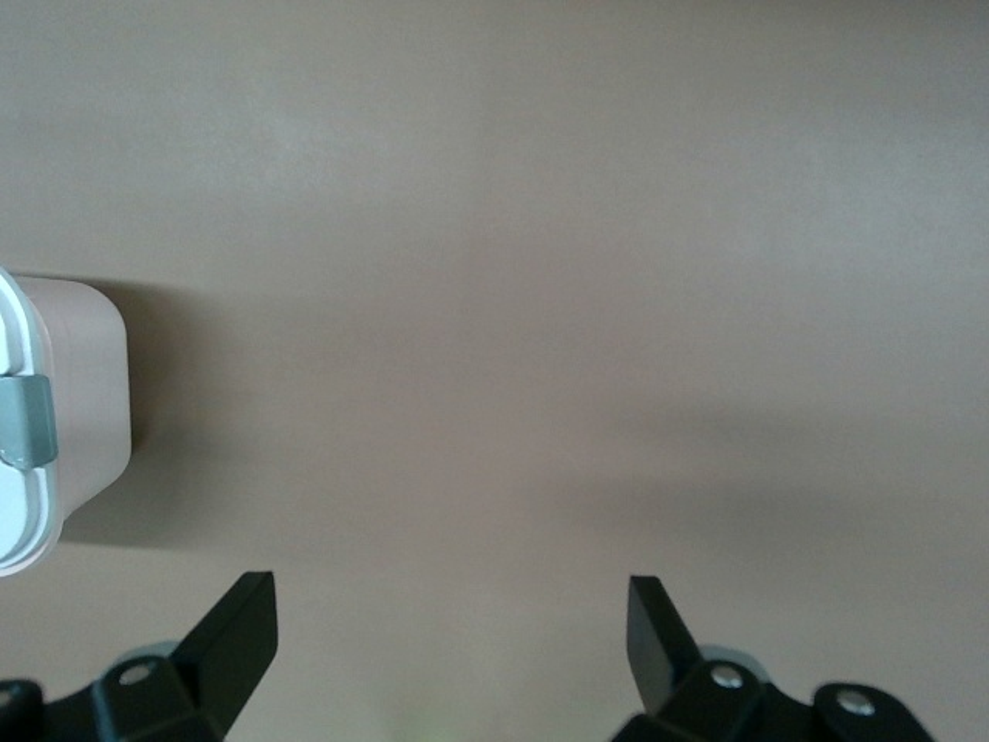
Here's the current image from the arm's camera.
Should the end effector go left or right so it's aligned with the lid seen at 28,441? Answer: Left.
how far forward must the claw go to be level with the lid seen at 28,441
Use cm. Answer: Around 24.6 centimetres.
